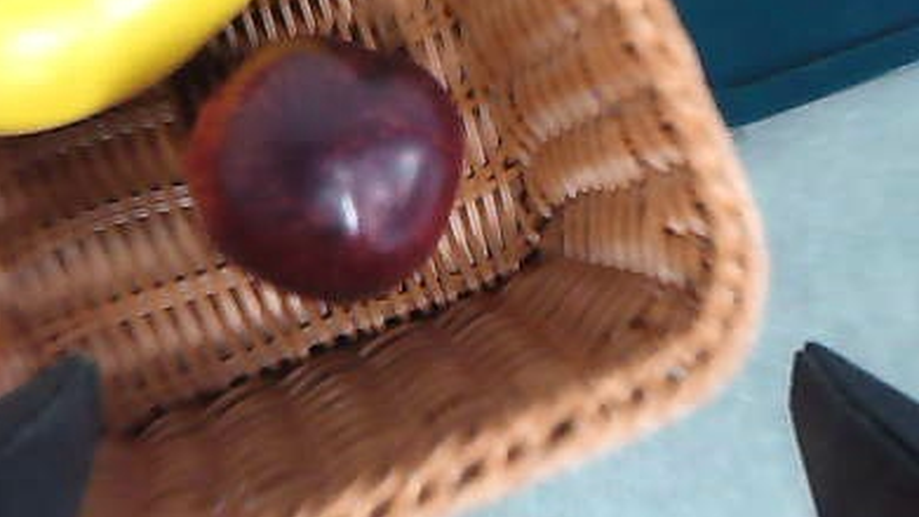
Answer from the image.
### In which horizontal direction must the brown wicker basket at (621, 149) be translated to be centred in the frame?
left

### Going by the photo, to move the plum to where the brown wicker basket at (621, 149) is, would you go right or left?
right

### Is the plum too wide for fingers limited to a 3 cm opening?
yes

